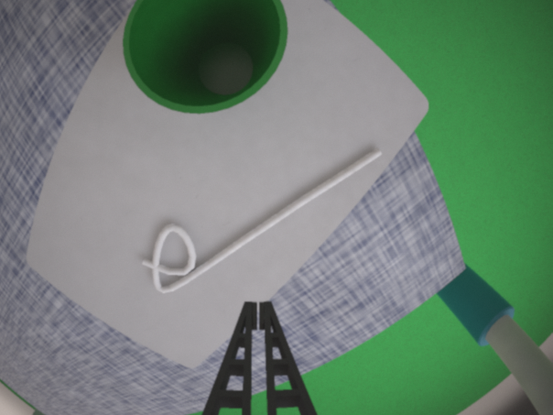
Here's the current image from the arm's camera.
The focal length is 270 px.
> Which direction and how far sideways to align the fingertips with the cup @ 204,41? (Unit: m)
left by 0.037 meters
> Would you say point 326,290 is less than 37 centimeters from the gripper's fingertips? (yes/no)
yes
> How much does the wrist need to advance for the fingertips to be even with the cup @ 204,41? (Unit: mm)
around 94 millimeters
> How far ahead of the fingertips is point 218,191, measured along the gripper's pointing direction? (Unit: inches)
around 4.5 inches
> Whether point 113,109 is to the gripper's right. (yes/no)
no
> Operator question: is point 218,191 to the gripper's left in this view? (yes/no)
yes
